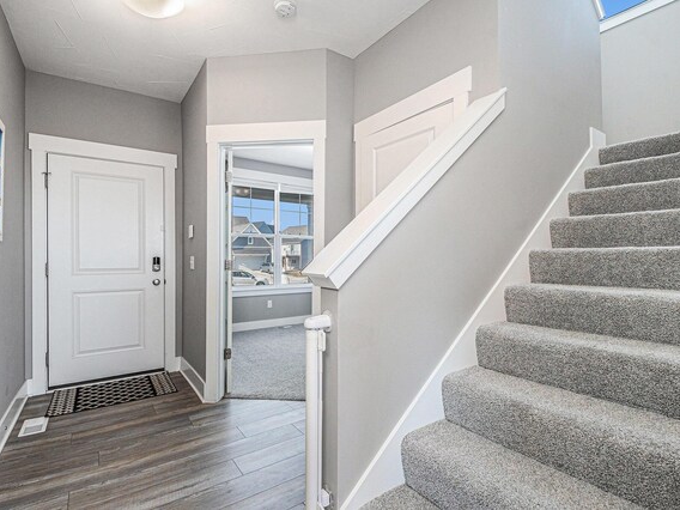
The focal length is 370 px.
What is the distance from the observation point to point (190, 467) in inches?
75.6

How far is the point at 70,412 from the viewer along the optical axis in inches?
102

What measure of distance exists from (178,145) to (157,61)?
0.86 metres

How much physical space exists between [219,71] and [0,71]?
1299 millimetres

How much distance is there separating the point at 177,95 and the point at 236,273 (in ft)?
9.26

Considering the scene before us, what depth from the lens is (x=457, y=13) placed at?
80.7 inches

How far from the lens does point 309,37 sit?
2.56 metres

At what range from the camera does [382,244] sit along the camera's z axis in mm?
1366

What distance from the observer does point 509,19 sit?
189 centimetres

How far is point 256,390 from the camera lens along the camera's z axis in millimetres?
2994

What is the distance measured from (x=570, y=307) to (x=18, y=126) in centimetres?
371

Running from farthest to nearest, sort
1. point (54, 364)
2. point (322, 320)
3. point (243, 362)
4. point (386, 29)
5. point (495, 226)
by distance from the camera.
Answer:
1. point (243, 362)
2. point (54, 364)
3. point (386, 29)
4. point (495, 226)
5. point (322, 320)

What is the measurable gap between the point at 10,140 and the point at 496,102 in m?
3.05

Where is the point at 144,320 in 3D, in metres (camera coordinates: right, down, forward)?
(-1.79, 0.60, 3.36)

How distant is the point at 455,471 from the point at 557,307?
827 mm

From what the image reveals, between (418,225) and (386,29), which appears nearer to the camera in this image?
(418,225)

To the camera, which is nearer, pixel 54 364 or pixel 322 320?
pixel 322 320

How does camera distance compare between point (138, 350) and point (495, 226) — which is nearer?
point (495, 226)

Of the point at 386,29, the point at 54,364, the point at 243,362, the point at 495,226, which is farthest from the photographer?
the point at 243,362

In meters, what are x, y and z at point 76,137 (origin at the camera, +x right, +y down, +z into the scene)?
(-2.22, -0.99, 3.09)

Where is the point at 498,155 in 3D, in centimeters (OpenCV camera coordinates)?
(78, -49, 181)

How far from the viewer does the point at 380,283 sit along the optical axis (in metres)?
1.37

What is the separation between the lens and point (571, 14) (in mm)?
2343
